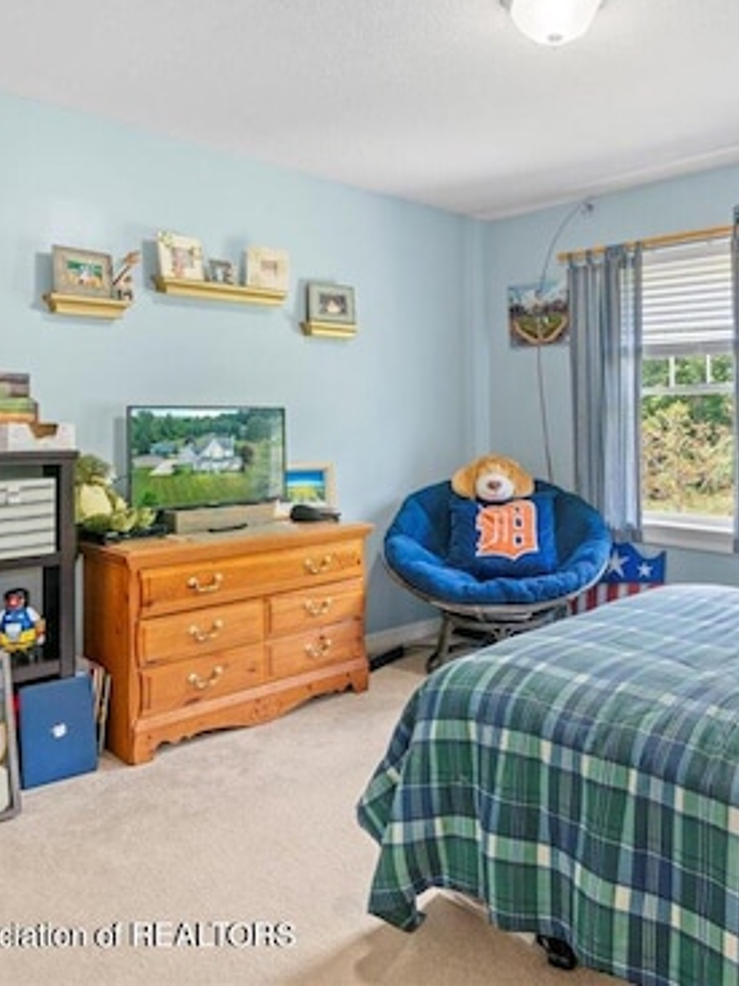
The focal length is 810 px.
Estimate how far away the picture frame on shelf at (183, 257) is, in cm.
347.5
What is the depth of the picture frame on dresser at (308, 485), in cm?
401.2
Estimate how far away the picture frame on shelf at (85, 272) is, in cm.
317.8
